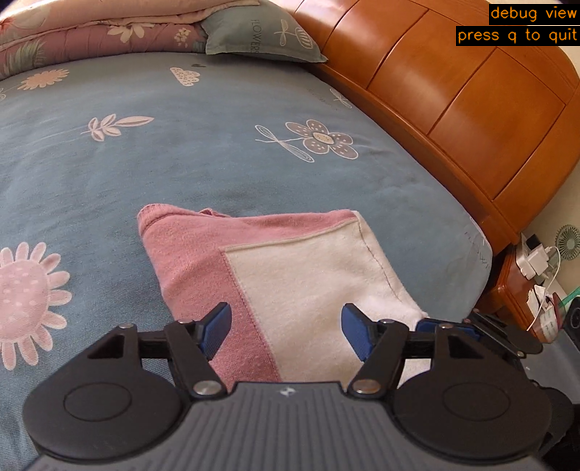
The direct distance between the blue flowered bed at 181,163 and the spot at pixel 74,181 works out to one hundred fifty-three millimetres.
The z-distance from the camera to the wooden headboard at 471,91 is five hundred sixteen millimetres.
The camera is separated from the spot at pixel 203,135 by three hundred ninety-five millimetres.
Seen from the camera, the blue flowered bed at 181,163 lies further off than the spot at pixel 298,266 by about ninety millimetres.
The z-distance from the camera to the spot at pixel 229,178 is three hundred fifty millimetres.
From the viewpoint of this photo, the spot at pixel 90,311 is one hundred eighty-seven millimetres away.
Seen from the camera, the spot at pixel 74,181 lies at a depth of two hundred fifty-six millimetres.
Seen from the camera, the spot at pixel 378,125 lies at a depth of seven hundred twenty-eight millimetres.
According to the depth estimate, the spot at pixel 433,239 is four hundred forty-five millimetres from the camera.
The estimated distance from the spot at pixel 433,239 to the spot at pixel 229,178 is three hundred sixty-seven millimetres.
